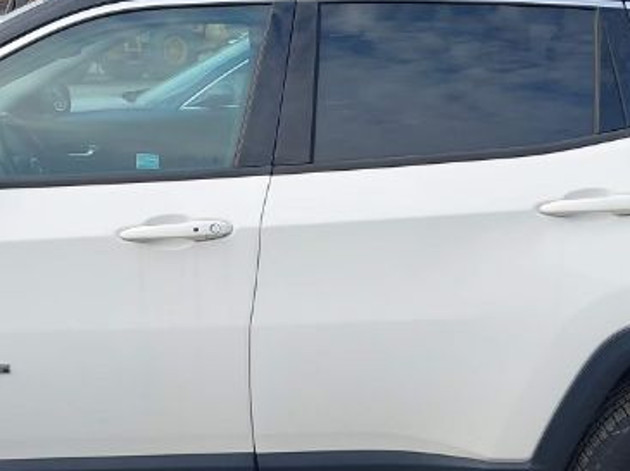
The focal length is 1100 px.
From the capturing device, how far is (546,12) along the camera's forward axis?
3.03 m

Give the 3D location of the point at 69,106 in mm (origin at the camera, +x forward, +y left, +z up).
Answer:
(3064, 686, 362)

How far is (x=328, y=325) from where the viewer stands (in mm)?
2836

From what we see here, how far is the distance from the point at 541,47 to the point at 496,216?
1.65 feet

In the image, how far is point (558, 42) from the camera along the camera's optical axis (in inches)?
119

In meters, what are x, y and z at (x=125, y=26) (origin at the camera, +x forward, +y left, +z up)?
(3.00, 0.52, 0.57)

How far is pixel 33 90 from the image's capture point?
119 inches

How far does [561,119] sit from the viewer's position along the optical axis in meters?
2.97

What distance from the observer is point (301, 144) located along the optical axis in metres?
2.92

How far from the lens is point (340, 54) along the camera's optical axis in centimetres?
299

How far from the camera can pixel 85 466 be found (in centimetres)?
291

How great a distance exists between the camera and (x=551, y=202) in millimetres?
2855

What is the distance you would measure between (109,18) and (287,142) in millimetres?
595

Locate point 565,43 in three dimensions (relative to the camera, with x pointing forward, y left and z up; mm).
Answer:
(3022, -660, 506)
